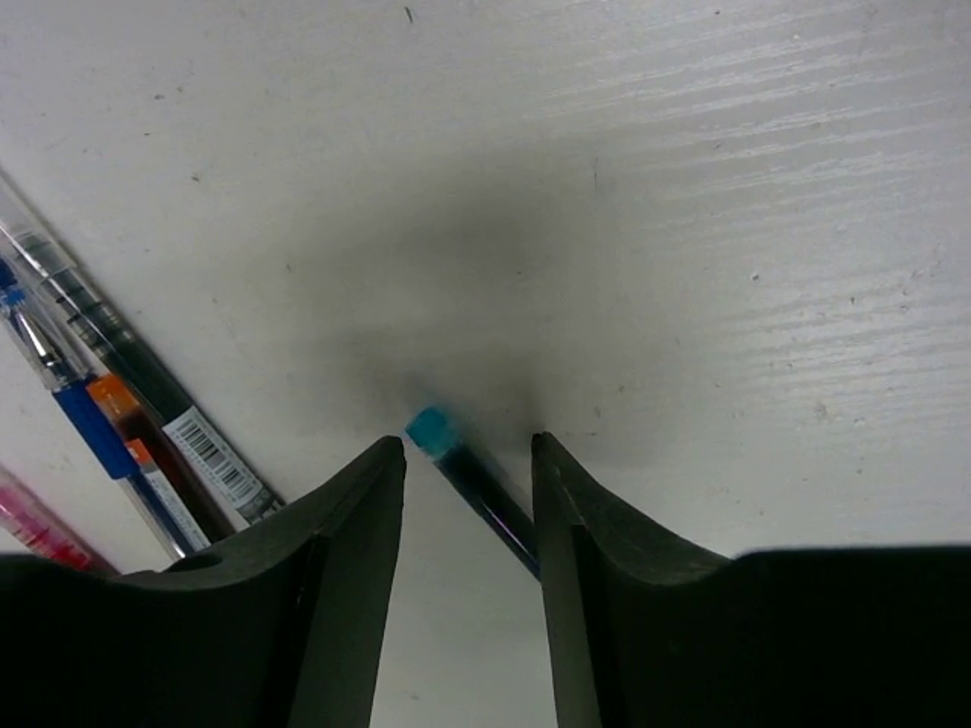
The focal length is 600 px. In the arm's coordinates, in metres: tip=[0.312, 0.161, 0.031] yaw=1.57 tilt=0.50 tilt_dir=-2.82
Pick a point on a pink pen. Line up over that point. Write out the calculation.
Pink pen: at (28, 519)
Going straight down, the gripper lands at: (470, 438)
Error right in the image ≈ -0.143 m
Error up in the image ≈ -0.038 m
Image right, in the arm's axes = (cos(yaw), sin(yaw)) = (cos(1.57), sin(1.57)) = (0.001, 1.000)
Image up, in the arm's axes = (-sin(yaw), cos(yaw)) = (-1.000, 0.001)
Move = error right × image right + error up × image up = -0.143 × (0.001, 1.000) + (-0.038) × (-1.000, 0.001) = (0.038, -0.143) m
Goal = tip + move = (0.312, 0.161) + (0.038, -0.143) = (0.350, 0.018) m
Distance to move = √(0.038² + (-0.143)²) = 0.148 m
Lined up to begin with (within 0.02 m)? 0.148 ≥ 0.02, so no
